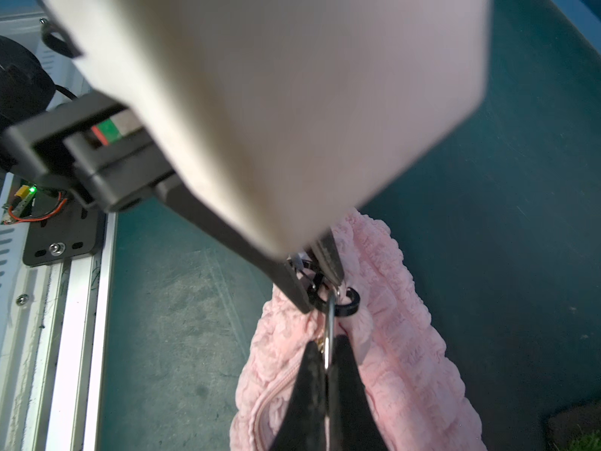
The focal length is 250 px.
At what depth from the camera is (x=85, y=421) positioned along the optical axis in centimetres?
23.5

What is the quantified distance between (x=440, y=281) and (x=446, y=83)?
25.1cm

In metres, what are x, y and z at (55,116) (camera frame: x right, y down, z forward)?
(-0.066, -0.028, 0.071)

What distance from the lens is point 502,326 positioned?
24.1cm

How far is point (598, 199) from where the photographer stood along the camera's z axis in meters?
0.279

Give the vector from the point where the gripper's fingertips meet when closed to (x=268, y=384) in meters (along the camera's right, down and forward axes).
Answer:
(-0.024, 0.037, 0.052)

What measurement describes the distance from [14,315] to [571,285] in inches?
22.05

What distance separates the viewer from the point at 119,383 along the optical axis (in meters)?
0.244

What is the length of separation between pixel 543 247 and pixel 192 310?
14.84 inches

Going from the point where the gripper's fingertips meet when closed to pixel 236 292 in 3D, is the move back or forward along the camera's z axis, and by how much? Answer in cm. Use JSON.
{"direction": "forward", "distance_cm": 16.8}

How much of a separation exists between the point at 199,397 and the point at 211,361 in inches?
1.07

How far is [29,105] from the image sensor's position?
21.9 cm

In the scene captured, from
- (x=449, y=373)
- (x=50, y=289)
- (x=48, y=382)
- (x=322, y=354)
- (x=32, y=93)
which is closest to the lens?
(x=322, y=354)

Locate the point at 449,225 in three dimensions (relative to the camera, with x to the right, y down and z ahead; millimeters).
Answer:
(168, 0, 277)

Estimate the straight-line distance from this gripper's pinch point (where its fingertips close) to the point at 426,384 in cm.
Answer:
12.0

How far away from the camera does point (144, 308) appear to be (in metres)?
0.264

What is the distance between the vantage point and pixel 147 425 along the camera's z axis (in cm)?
23.2

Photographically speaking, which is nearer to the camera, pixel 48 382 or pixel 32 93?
pixel 32 93

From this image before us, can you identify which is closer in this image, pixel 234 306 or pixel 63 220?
pixel 234 306

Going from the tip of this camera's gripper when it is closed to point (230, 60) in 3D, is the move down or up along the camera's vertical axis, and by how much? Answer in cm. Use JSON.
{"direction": "up", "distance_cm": 6.9}

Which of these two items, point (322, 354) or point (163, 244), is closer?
point (322, 354)

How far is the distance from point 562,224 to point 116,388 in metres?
0.484

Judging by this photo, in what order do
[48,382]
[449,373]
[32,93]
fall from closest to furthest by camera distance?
[449,373]
[32,93]
[48,382]

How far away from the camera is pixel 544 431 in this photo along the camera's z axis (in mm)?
213

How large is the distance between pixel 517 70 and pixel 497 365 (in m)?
0.385

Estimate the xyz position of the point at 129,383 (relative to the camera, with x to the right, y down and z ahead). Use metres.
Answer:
(-0.155, 0.133, 0.244)

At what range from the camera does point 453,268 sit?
0.261 metres
